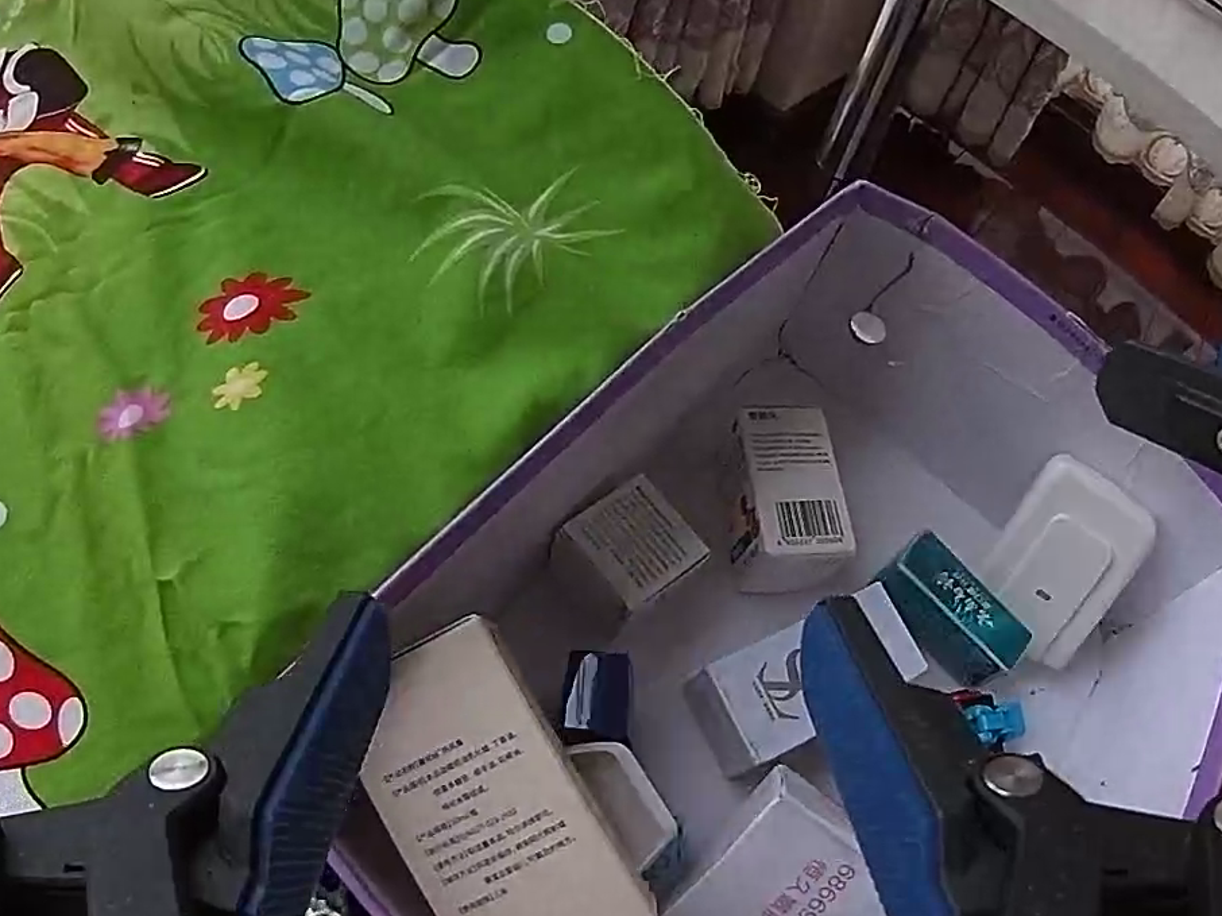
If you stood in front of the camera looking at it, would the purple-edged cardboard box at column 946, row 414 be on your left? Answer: yes
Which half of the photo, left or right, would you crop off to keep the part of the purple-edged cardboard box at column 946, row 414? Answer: left
